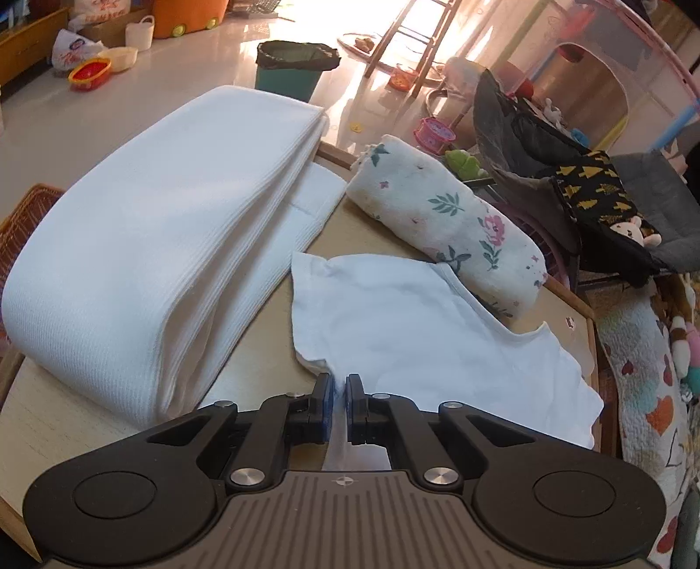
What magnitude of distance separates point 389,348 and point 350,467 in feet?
0.27

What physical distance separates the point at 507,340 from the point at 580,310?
0.580 feet

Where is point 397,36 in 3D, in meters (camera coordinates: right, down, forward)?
(0.303, -1.584, 1.439)

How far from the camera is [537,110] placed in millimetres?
1542

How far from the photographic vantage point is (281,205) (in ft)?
0.71

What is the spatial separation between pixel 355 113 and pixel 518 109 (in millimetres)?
726

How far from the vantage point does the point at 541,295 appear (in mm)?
312

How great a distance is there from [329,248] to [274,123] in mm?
101

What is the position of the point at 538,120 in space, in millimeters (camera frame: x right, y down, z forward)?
(588, -561, 754)

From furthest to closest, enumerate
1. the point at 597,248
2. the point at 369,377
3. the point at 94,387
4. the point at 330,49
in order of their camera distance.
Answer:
the point at 330,49
the point at 597,248
the point at 369,377
the point at 94,387

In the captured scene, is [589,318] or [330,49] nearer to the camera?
[589,318]

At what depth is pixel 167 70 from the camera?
3.295ft

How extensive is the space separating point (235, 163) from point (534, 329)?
29.2cm

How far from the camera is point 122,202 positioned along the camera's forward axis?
12.7 cm

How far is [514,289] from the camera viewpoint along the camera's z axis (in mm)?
238

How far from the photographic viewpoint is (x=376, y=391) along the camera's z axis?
19.4 centimetres

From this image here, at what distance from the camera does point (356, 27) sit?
185.4 centimetres

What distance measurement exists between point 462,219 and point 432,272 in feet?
0.15

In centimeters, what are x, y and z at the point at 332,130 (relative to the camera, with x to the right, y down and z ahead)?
(-4.9, -65.5, 111.3)

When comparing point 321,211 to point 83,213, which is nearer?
point 83,213

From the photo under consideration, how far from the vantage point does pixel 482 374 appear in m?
0.23

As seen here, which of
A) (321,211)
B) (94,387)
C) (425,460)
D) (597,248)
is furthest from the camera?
(597,248)
